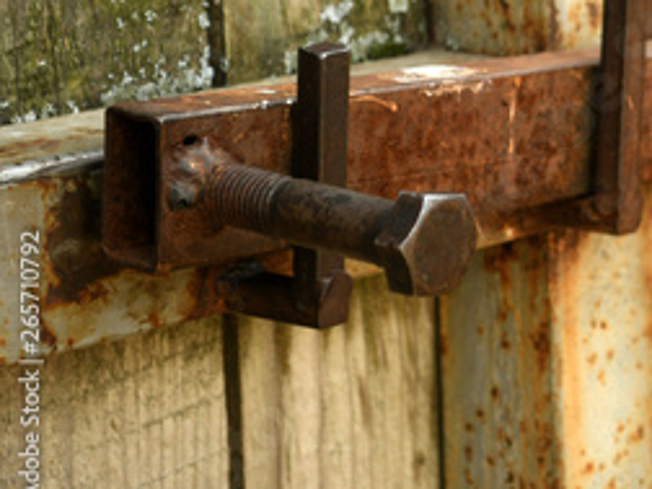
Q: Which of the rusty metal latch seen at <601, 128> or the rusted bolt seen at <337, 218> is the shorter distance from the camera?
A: Looks like the rusted bolt.
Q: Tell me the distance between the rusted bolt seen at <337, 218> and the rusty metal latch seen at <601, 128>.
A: It comes to 0.173 meters.
